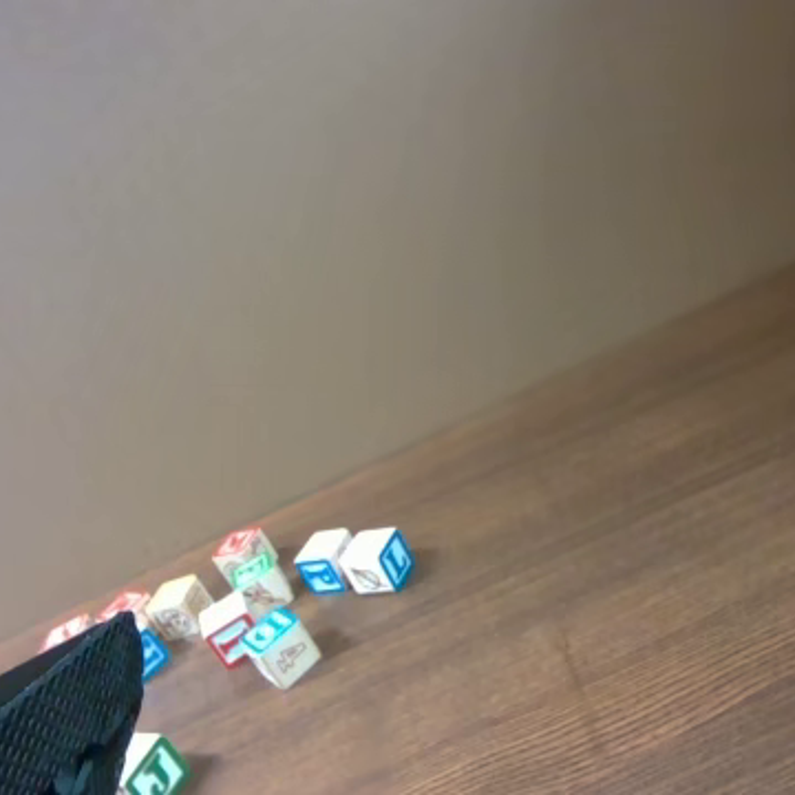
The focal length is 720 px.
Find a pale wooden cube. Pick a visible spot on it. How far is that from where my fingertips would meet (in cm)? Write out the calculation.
Where the fingertips would meet: at (486, 658), depth ≈ 9.5 cm
Pale wooden cube: at (378, 562), depth ≈ 45.0 cm
Ahead = object depth - fingertip depth = 45.0 - 9.5 = 35.5 cm
Right of the fingertips ≈ -6.8 cm
Down from the fingertips ≈ 7.0 cm
Straight-line distance = sqrt(ahead^2 + right^2 + down^2) = sqrt(35.5^2 + (-6.8)^2 + 7.0^2) = 36.8 cm
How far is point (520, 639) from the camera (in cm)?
37.7
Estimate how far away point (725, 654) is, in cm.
31.9
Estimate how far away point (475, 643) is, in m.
0.388
